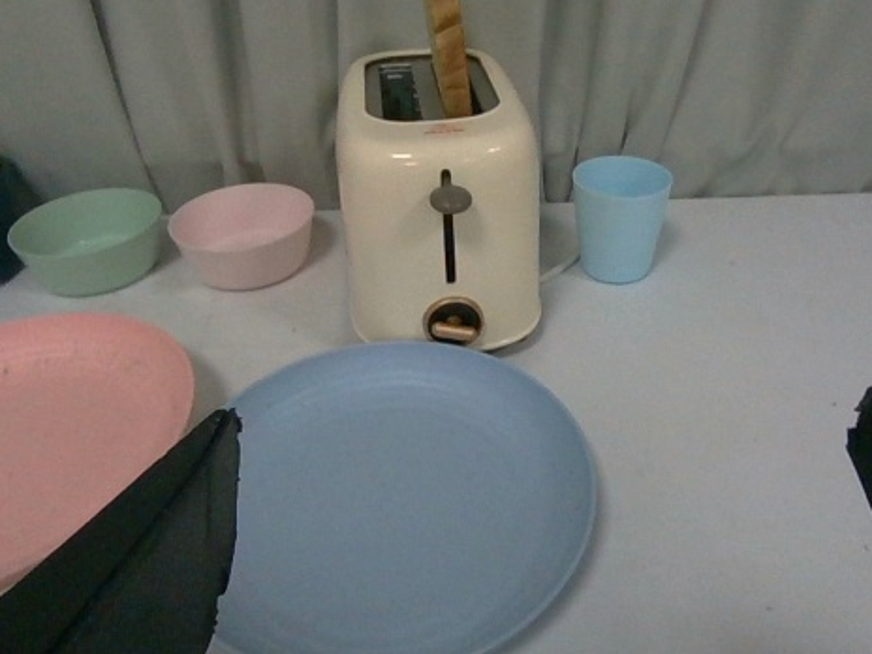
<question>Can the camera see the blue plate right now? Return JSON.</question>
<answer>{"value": true}</answer>
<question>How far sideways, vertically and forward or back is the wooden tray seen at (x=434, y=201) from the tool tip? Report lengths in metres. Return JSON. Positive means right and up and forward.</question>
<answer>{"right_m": null, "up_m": null, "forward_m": null}</answer>
